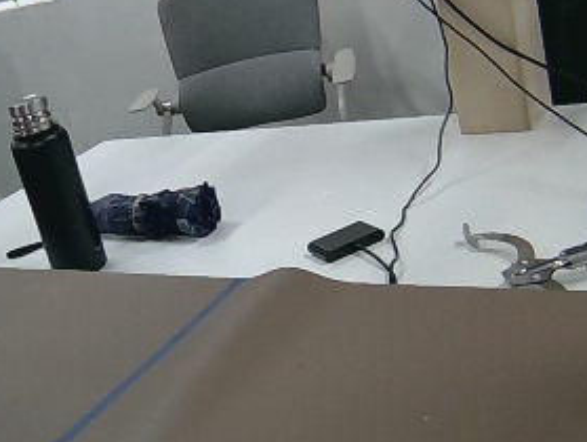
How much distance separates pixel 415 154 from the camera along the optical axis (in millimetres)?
1112

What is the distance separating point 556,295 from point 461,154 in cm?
48.0

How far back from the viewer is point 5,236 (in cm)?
118.3

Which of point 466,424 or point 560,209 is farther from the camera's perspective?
point 560,209

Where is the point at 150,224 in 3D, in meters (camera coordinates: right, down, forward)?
(-0.157, 0.003, 1.054)

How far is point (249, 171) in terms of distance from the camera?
118.6cm

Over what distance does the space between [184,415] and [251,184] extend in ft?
1.928

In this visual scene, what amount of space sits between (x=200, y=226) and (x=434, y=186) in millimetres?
246

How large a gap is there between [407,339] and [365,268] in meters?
0.295

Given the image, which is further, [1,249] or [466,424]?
[1,249]

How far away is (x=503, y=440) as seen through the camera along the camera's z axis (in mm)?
504

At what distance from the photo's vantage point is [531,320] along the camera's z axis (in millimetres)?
591

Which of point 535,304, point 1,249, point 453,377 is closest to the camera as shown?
point 453,377

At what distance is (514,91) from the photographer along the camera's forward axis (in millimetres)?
1074

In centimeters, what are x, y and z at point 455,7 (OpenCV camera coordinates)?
(17.0, -22.7, 106.1)

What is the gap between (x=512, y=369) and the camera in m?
0.555

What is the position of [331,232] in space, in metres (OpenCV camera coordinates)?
(0.037, 0.012, 0.987)

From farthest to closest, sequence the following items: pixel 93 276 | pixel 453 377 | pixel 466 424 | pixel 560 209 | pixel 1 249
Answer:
pixel 1 249 > pixel 560 209 > pixel 93 276 > pixel 453 377 > pixel 466 424

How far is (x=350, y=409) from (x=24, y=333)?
294mm

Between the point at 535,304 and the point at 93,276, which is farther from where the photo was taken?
the point at 93,276

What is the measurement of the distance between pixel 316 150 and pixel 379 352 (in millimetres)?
621

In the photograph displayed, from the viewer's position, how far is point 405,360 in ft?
1.919

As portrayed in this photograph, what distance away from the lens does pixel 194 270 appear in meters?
0.979
